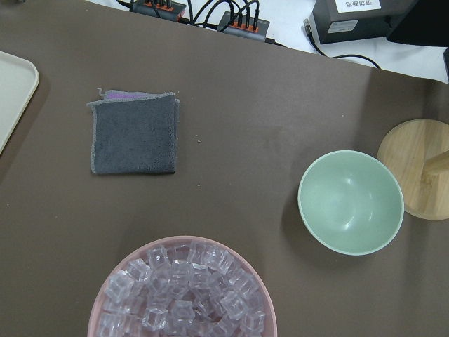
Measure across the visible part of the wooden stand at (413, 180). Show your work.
Physical size ≈ 14.0 cm
Edge pixels: (413, 121), (413, 214)
Apparent size = 214 - 121 = 93 px
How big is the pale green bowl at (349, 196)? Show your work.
Physical size ≈ 13.5 cm
Edge pixels: (312, 163), (389, 241)
Apparent size = √((389 - 312)² + (241 - 163)²) = 110 px
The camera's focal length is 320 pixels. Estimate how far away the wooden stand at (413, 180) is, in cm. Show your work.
Distance = focal length · physical size / apparent size = 320 · 14.0 / 93 = 48.2 cm
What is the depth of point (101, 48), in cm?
52.9
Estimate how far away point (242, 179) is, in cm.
47.8
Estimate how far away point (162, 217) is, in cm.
46.5
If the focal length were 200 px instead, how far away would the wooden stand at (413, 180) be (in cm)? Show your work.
Distance = focal length · physical size / apparent size = 200 · 14.0 / 93 = 30.1 cm
